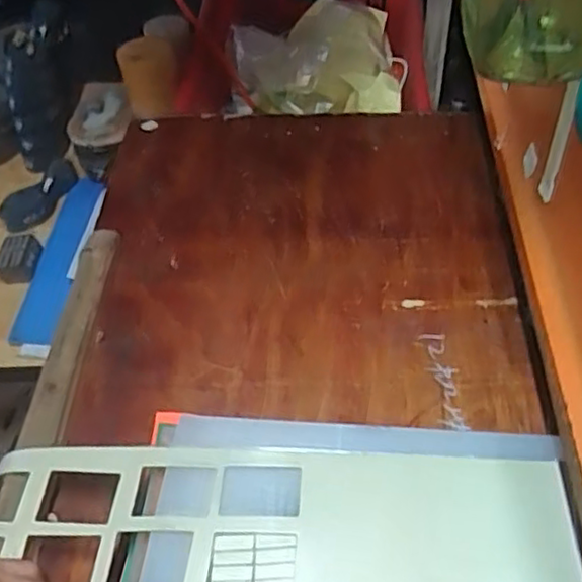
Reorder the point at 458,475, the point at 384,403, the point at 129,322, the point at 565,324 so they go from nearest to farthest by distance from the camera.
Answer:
the point at 565,324, the point at 458,475, the point at 384,403, the point at 129,322

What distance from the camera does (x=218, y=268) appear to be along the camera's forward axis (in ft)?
2.19

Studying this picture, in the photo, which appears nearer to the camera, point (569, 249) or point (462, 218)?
point (569, 249)

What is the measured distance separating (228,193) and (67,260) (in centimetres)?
34.9

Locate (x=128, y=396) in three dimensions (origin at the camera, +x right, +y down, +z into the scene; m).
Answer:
(-0.137, 0.089, 0.585)

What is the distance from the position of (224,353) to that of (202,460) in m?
0.13

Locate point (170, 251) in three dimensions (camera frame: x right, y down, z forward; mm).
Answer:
(-119, -39, 686)

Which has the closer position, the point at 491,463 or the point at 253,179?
the point at 491,463

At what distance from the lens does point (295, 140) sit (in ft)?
2.62

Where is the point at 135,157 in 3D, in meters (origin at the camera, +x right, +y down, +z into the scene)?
(-0.179, -0.154, 0.796)

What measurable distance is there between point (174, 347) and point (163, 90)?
1.723 ft

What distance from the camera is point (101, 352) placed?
611 mm

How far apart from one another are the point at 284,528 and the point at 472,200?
412mm

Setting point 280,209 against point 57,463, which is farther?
point 280,209

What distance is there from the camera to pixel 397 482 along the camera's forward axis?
0.47 metres

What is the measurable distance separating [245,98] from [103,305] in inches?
21.17

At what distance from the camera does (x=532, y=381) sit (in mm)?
560

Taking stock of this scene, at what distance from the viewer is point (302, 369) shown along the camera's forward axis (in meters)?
0.58

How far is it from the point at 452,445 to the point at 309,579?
137 mm

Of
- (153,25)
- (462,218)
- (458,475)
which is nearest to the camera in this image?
(458,475)

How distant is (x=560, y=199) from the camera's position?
469 millimetres

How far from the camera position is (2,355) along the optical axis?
34.97 inches

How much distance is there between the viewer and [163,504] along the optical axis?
0.47m
